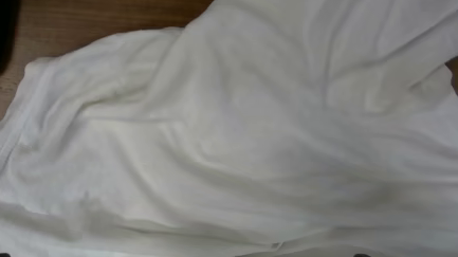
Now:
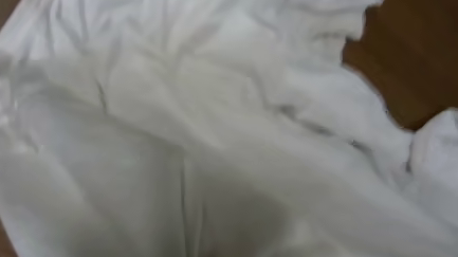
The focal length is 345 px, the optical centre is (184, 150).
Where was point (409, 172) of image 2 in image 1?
out of view
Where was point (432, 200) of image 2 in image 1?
out of view
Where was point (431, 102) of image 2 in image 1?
out of view
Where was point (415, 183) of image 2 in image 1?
out of view
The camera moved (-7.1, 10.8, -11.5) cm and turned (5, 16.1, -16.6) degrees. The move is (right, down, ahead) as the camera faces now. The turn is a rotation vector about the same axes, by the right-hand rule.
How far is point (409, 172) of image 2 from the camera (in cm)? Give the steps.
In image 1: out of view, so can't triangulate
Estimated depth ≈ 45.7 cm
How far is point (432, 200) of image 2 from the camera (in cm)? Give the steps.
In image 1: out of view, so can't triangulate
Estimated depth ≈ 47.7 cm
